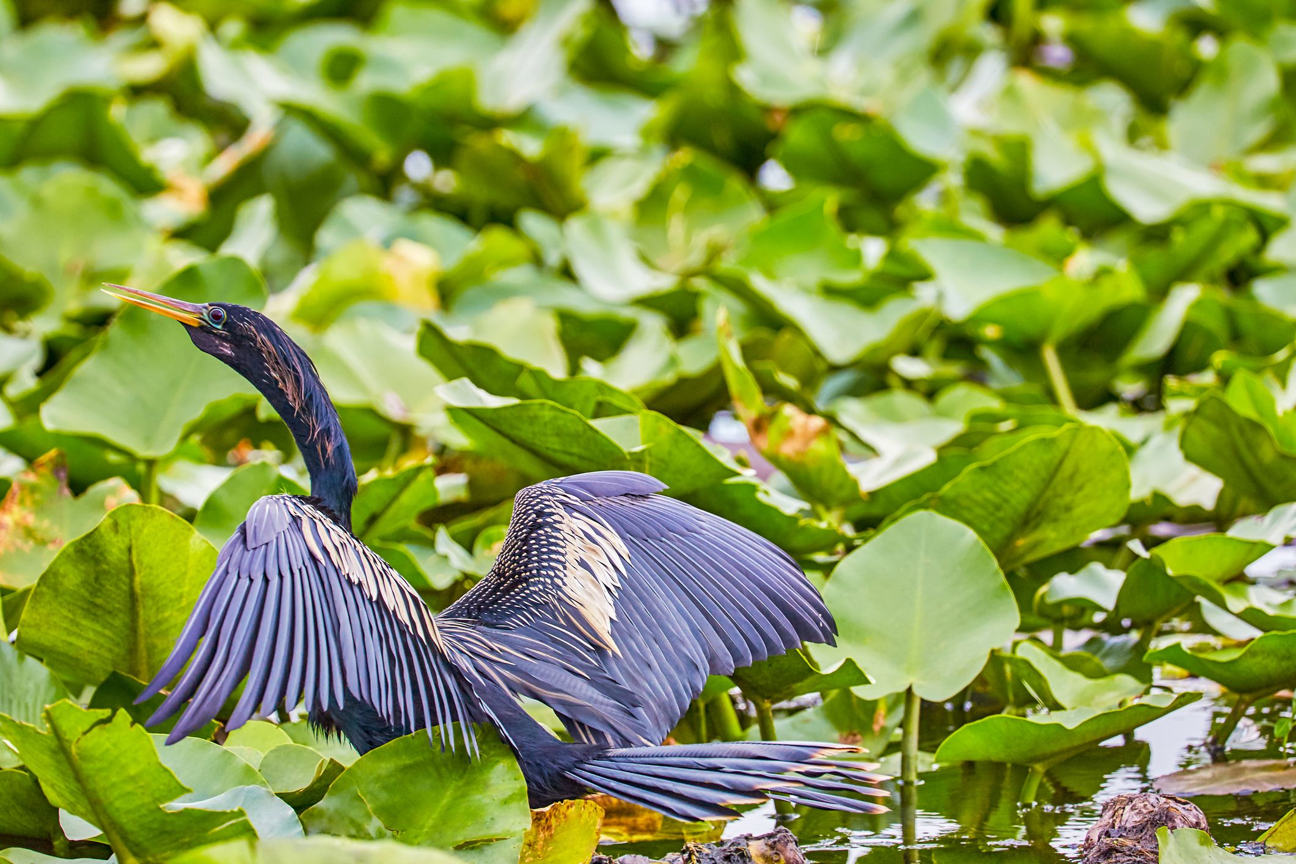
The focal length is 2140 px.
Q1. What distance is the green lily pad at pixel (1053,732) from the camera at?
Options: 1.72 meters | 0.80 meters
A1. 1.72 meters

